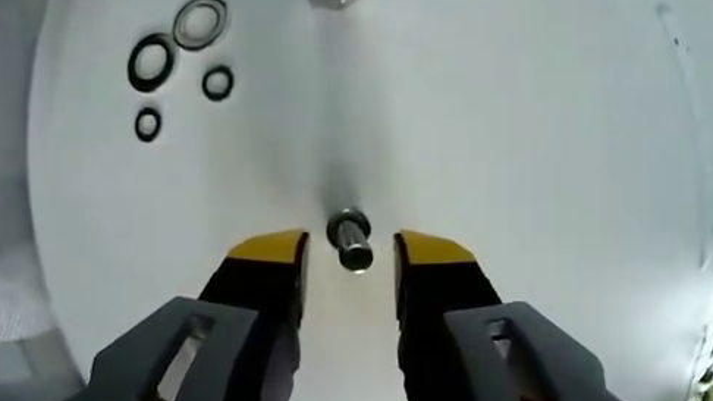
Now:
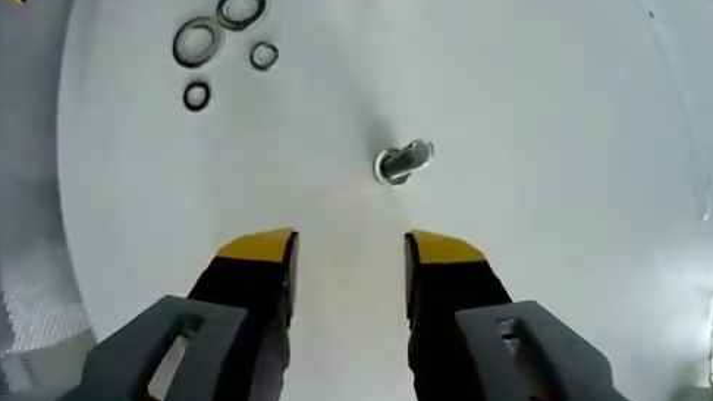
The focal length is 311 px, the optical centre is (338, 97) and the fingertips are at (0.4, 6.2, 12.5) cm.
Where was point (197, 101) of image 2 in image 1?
[148, 131]
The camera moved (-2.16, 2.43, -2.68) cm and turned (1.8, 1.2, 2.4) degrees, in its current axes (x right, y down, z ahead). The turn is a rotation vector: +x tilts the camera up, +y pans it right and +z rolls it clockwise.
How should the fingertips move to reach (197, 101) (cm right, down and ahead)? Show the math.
Same point in image 1: (148, 131)
Lens distortion: too large to triangulate
Depth by eye: about 16.9 cm
Right of the camera: about -8.2 cm
Down from the camera: about 0.3 cm
From the fingertips = (right, down, depth) - fingertips = (-8.2, 0.3, 16.9) - (0.4, 6.2, 12.5) = (-8.6, -5.9, 4.4) cm
Would closing now pinch that exact spot? no
